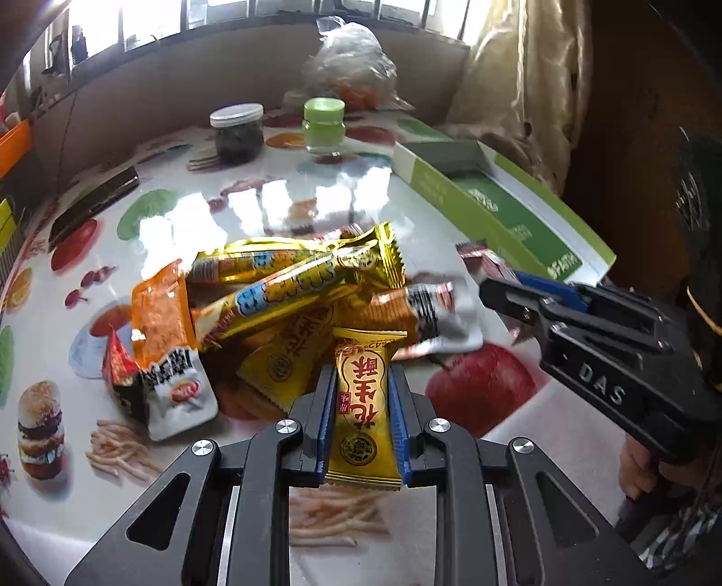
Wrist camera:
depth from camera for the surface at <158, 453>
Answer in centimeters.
Looks like 10.8 cm.
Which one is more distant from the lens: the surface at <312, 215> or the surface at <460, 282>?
the surface at <312, 215>
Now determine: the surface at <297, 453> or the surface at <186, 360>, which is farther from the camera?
The surface at <186, 360>, by depth.
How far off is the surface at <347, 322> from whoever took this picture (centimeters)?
Roughly 14.1 cm from the viewpoint.
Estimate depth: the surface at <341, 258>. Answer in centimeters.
Its depth is about 13.2 cm.
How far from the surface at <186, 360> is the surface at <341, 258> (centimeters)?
The distance is about 10.7 cm.
